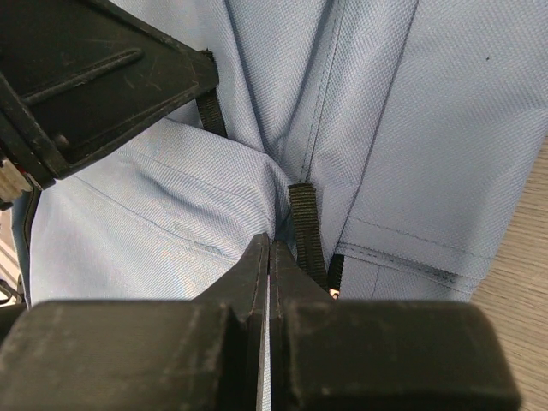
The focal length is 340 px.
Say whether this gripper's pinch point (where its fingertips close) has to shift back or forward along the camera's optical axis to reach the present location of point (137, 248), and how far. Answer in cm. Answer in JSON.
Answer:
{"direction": "forward", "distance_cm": 6.2}

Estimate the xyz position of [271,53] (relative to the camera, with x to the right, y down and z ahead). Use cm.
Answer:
(-0.1, -6.3, 14.0)

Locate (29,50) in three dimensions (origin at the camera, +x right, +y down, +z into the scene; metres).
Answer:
(-0.075, -0.047, 0.101)

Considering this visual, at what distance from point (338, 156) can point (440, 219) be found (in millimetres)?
47

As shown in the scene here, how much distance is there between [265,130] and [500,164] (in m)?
0.092

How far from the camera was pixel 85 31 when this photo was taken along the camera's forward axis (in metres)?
0.111

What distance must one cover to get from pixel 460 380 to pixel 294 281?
0.066 m

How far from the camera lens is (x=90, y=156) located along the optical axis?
11.0 centimetres

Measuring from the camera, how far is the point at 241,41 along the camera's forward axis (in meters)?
0.147

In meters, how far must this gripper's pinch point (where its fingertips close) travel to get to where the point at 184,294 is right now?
0.076

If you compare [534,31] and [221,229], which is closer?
[534,31]

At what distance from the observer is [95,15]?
112mm

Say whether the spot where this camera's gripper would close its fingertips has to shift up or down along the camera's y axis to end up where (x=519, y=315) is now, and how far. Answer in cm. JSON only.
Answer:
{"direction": "down", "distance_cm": 3.3}

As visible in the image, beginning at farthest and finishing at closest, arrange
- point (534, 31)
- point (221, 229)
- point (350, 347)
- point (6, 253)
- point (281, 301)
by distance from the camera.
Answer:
point (6, 253), point (221, 229), point (534, 31), point (281, 301), point (350, 347)

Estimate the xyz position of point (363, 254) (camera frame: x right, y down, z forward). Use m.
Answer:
(0.037, 0.021, 0.141)

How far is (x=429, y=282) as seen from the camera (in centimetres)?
13.4

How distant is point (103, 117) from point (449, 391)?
4.92 inches

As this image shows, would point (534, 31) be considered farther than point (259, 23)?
No

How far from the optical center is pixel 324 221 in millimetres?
143

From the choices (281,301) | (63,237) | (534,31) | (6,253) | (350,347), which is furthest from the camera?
(6,253)

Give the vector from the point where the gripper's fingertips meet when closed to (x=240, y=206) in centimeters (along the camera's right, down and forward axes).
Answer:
(-1.3, -1.7, 0.4)

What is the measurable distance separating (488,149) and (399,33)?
0.053 metres

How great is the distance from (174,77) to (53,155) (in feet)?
0.183

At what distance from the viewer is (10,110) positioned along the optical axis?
92 mm

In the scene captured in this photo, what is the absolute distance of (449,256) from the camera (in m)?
0.131

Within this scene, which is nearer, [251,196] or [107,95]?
[107,95]

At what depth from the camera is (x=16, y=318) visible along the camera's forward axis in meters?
0.401
